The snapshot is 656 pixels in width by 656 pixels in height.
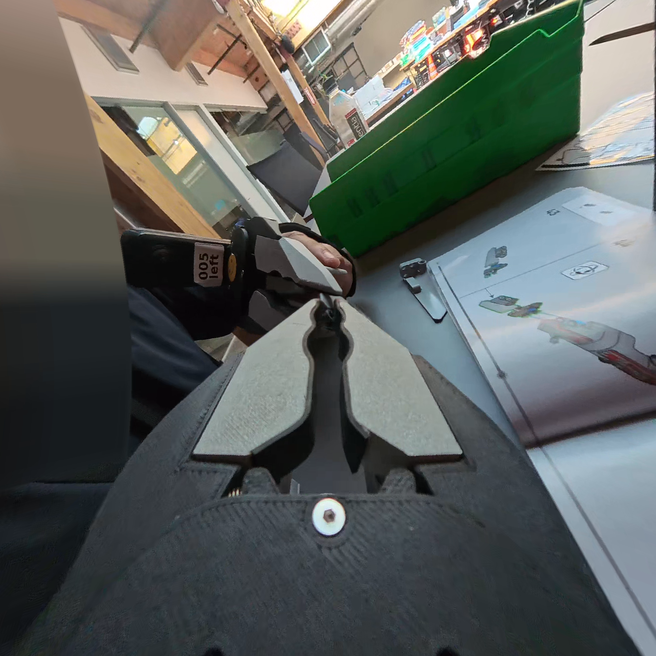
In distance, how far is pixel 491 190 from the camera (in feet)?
0.996

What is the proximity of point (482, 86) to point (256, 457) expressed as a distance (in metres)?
0.353

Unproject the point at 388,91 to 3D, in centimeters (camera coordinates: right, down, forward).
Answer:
(63.1, -245.1, 284.7)

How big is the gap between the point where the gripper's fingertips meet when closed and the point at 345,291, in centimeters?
12.0

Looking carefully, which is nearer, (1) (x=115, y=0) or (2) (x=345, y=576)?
(2) (x=345, y=576)

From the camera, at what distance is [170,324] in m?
0.352

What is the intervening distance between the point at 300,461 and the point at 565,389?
0.381 feet

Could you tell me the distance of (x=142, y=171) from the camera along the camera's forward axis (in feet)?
2.791

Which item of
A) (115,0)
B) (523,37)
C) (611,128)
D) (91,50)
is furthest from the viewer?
(115,0)

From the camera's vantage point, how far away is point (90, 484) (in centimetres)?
21.9

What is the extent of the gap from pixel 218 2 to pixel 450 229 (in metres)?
5.439

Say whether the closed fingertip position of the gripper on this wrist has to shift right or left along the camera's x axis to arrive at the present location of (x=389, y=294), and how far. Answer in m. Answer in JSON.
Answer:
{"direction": "right", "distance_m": 0.063}

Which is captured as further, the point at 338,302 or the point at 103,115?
the point at 103,115

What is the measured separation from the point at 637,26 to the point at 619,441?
598 millimetres

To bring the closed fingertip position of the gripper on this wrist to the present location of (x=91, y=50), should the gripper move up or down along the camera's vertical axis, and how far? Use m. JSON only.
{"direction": "up", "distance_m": 2.868}

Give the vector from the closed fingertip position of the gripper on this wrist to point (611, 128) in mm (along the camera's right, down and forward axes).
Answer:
(259, -167, 98)

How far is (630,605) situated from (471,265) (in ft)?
0.663

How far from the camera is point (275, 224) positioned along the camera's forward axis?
20.4 cm

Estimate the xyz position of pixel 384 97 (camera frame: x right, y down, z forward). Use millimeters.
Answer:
(577, -2366, 2826)

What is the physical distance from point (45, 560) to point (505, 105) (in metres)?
0.518

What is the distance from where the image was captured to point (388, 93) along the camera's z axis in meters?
2.804

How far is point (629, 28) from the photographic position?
37.8 cm

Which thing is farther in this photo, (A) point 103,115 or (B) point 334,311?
(A) point 103,115

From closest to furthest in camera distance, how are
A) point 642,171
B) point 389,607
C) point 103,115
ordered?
point 389,607 → point 642,171 → point 103,115

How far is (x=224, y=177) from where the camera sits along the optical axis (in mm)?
4107

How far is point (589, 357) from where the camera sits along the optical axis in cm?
11.6

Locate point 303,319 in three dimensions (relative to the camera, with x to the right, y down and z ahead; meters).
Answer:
(-0.010, -0.004, 0.115)
